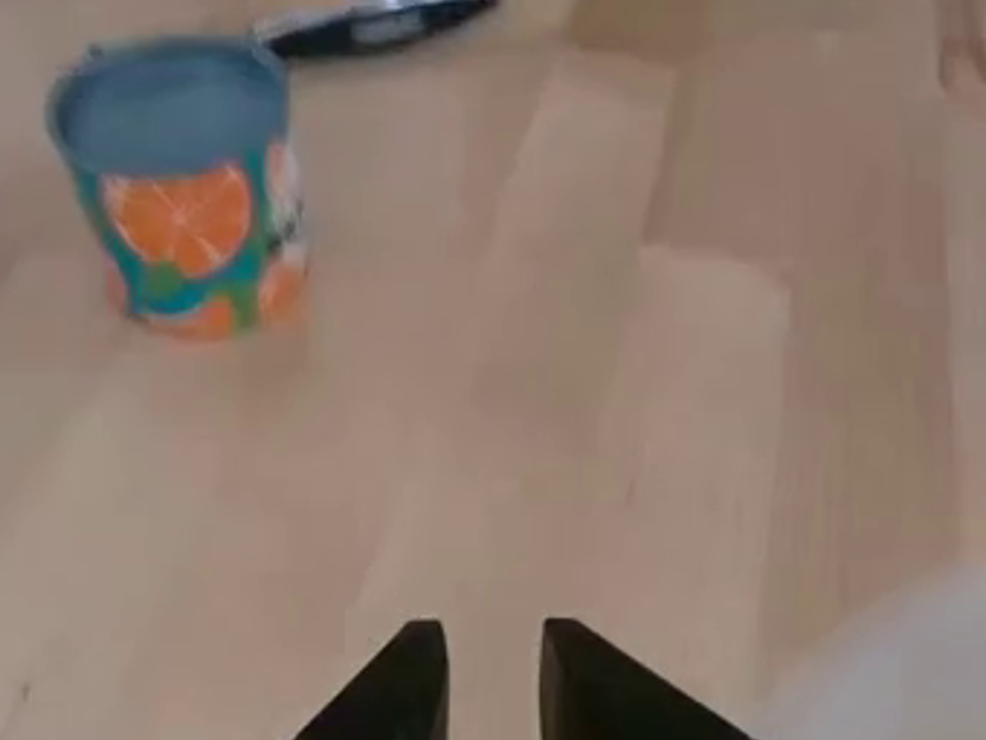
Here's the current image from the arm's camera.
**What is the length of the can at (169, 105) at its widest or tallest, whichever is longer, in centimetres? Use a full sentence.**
The real-world length of the can at (169, 105) comes to approximately 8.5 cm.

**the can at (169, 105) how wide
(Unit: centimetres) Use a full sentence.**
The can at (169, 105) is roughly 5.8 cm across.

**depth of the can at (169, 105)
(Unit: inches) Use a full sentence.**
The can at (169, 105) has a depth from the camera of 10.3 in.

